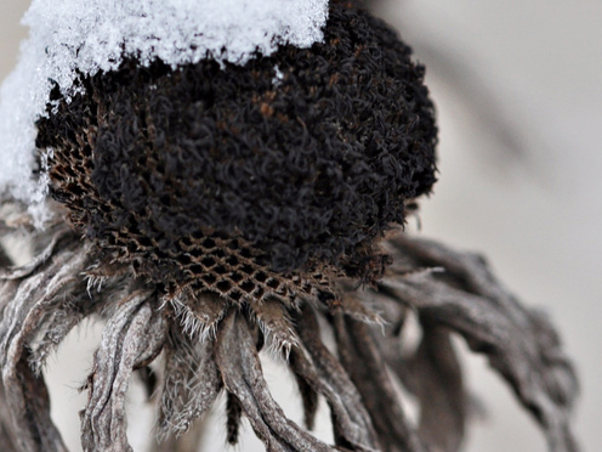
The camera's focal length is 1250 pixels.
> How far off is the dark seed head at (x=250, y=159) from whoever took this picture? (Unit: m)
0.05
